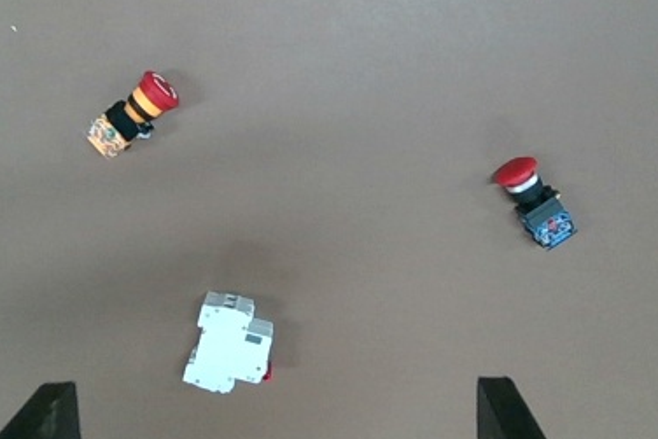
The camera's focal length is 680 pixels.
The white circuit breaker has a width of 65 mm.
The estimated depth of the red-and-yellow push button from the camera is 563 mm.
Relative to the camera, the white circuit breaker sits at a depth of 582 mm.
